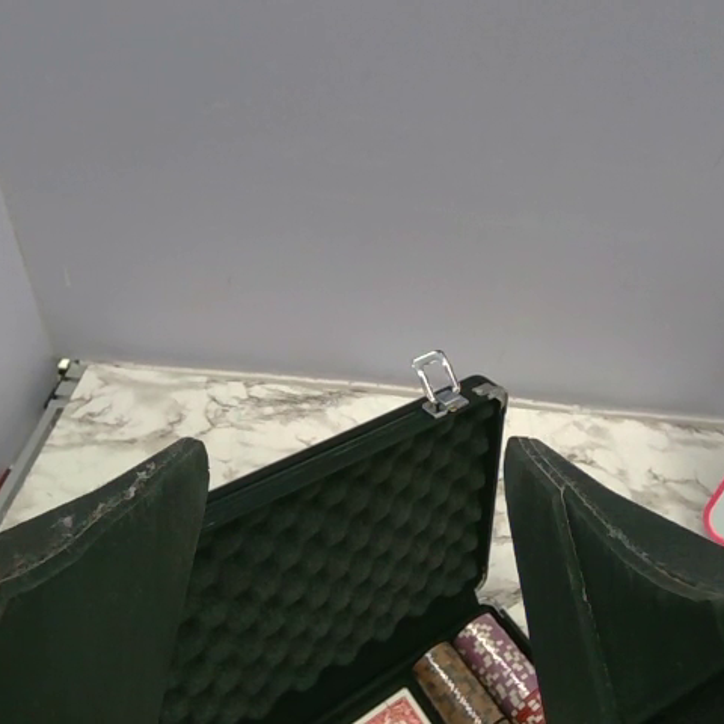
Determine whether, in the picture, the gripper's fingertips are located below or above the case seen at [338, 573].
Above
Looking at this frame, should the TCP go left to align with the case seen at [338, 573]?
Yes
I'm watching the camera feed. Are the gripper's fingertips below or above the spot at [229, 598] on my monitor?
Above
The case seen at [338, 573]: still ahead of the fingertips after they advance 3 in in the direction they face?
Yes
